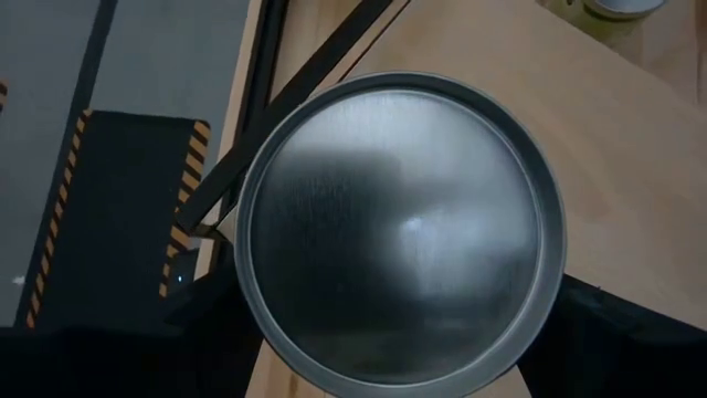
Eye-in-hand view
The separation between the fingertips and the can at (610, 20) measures two hundred fifty-four millimetres.
